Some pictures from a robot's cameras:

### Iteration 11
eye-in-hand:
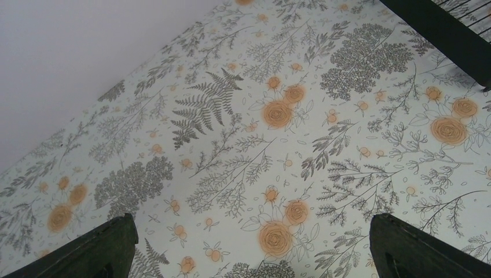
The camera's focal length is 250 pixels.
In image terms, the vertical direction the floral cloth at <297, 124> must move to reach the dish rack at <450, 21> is up.
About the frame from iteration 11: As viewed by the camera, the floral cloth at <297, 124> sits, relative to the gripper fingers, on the right.

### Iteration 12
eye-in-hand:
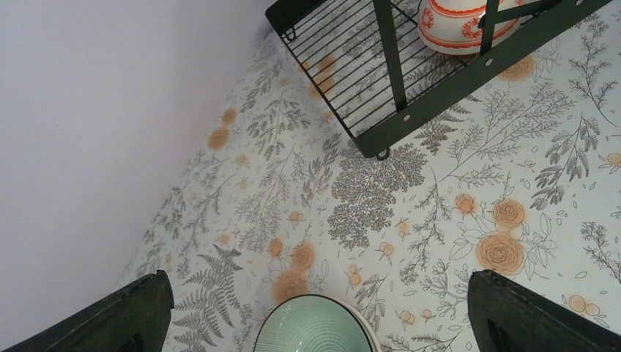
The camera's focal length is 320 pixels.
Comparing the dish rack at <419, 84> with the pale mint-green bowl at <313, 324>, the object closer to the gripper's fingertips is the pale mint-green bowl.
